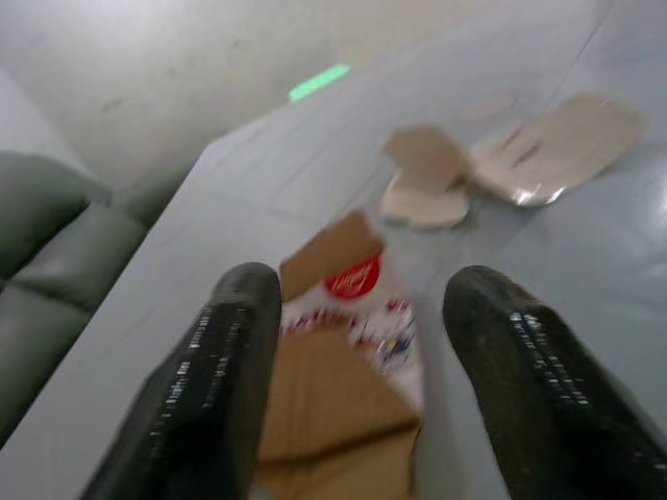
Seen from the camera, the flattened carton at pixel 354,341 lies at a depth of eighteen centimetres.
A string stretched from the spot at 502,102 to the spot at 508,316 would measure thirty centimetres.
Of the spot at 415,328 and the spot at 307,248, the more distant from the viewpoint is the spot at 307,248.
